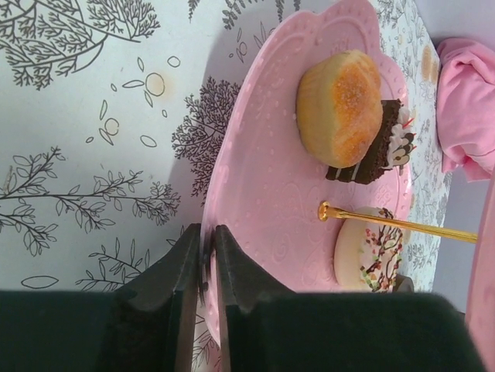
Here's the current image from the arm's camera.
Question: From the camera's point of view, which way should the gripper move to reach the white sprinkled cake at (372, 248), left or right?
Answer: right

Question: Suppose the orange-yellow cake at (341, 105) were carried across to the other side of the gripper. Would the gripper then be to the left of it, as the camera sees it?
Answer: no

